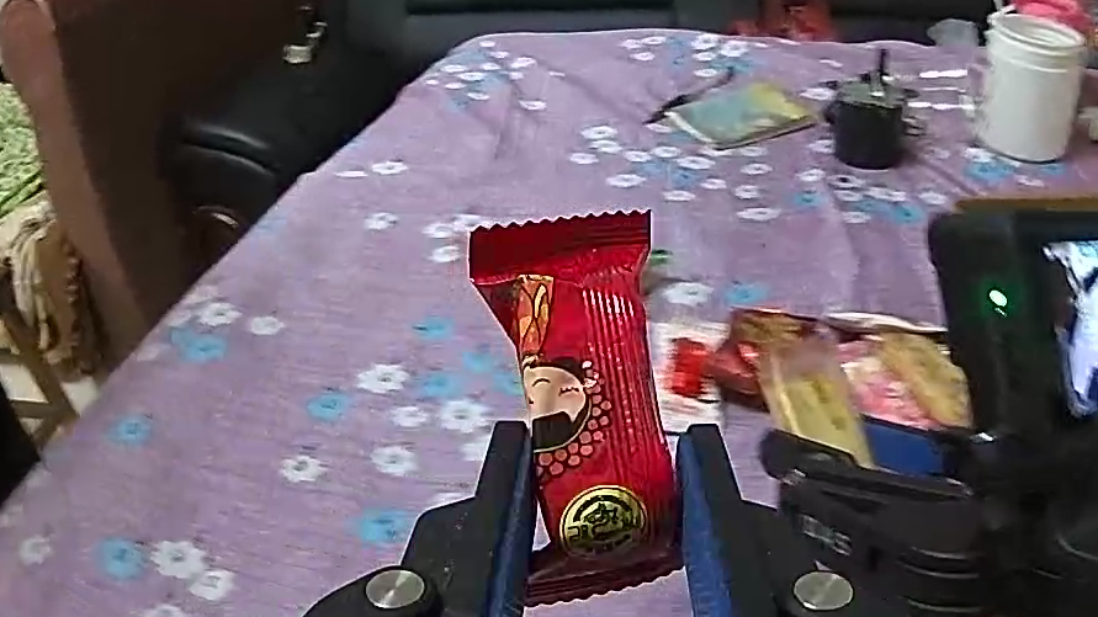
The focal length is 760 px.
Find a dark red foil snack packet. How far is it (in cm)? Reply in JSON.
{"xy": [561, 282], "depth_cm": 12.9}
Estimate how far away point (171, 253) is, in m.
1.438
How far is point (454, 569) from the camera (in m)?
0.086
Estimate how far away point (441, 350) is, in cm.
41.8
